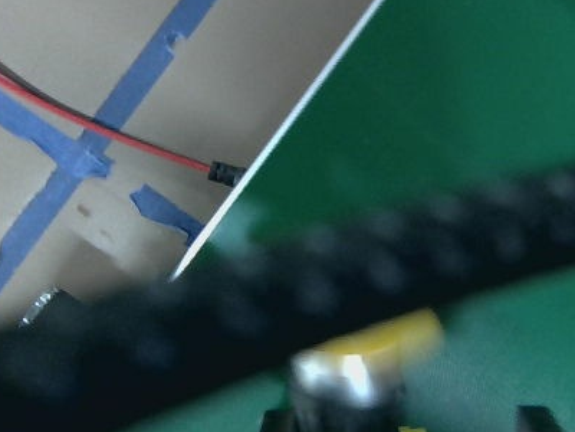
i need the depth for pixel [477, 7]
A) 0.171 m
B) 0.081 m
A
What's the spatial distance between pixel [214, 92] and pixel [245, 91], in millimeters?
11 mm
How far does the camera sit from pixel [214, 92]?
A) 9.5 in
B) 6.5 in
A
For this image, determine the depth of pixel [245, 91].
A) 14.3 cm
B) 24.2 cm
B
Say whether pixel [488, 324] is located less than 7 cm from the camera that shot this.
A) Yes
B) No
B
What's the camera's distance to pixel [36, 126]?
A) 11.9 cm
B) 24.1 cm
B
